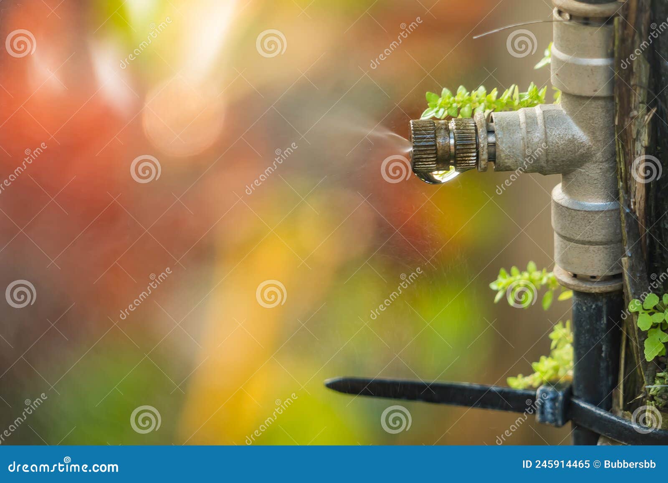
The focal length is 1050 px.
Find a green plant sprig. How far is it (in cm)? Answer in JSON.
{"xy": [481, 101], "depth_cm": 22.4}
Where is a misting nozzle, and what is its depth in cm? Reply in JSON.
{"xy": [450, 145], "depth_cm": 20.5}
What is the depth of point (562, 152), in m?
0.207
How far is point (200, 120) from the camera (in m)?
0.268
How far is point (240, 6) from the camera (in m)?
0.262
